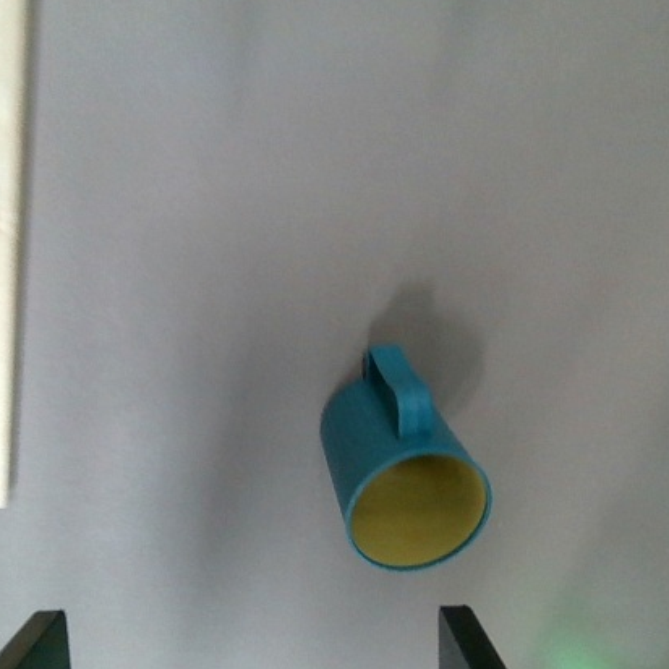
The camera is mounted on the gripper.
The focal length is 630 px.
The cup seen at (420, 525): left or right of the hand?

right

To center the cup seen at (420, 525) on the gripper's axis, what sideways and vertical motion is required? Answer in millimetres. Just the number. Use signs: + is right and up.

(83, -43)

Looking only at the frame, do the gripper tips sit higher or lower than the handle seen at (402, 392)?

lower

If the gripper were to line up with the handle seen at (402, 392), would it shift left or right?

right

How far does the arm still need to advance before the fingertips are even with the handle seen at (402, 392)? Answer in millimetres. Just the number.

159

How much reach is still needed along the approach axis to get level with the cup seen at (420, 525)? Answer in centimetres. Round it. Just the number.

19

